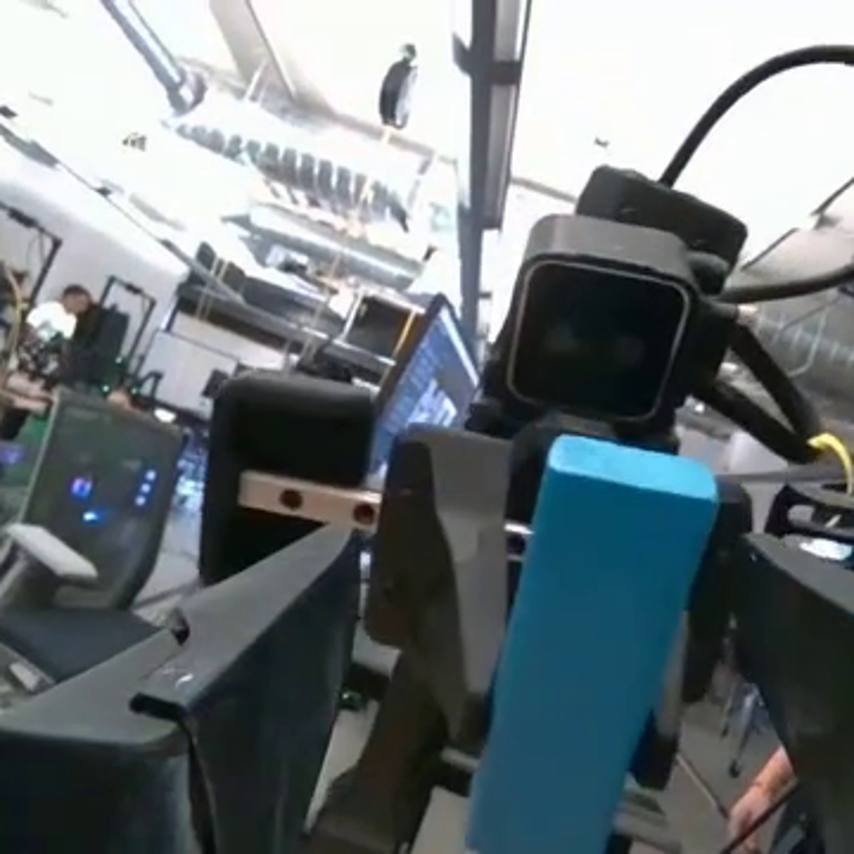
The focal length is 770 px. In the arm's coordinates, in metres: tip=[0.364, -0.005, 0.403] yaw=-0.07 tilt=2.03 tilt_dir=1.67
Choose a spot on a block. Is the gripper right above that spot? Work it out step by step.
Block: at (591, 629)
Where the gripper would land: (561, 568)
Error right in the picture ≈ 0.008 m
Error up in the picture ≈ 0.010 m, ignoring height (the point only appears below the landing spot because of the viewpoint)
Picture right, in the arm's axes = (cos(yaw), sin(yaw)) = (cos(-0.07), sin(-0.07)) = (0.998, -0.070)
Picture up, in the arm's axes = (-sin(yaw), cos(yaw)) = (0.070, 0.998)
Move = error right × picture right + error up × picture up = 0.008 × (0.998, -0.070) + 0.010 × (0.070, 0.998) = (0.009, 0.009) m
Goal = tip + move = (0.364, -0.005) + (0.009, 0.009) = (0.373, 0.004) m
Distance to move = √(0.009² + 0.009²) = 0.013 m
Lined up (within 0.02 m)? 0.013 < 0.02, so yes
